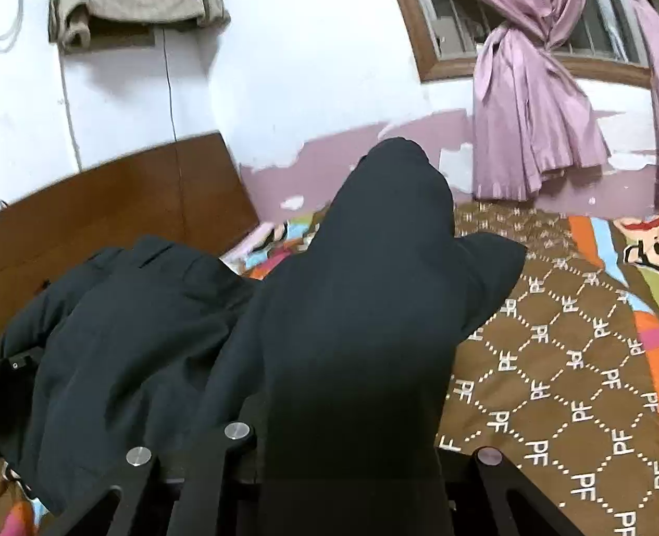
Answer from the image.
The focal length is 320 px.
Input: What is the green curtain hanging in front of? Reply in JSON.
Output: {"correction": "the curtain is pinkish-purple, not green", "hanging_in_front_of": "a window"}
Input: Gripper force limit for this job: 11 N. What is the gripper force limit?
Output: 11 N
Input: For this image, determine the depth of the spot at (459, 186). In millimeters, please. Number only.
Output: 1051
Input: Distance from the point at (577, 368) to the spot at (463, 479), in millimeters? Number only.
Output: 400
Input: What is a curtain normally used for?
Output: It is used to cover a window for privacy or to block light.
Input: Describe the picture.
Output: A gripper is close to dark fabric in a bedroom with patterned bedding, a brown wooden panel, and a curtained window above a wall with peeling paint.
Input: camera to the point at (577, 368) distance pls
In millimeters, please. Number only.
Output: 314
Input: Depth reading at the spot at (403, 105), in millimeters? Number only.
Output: 1001
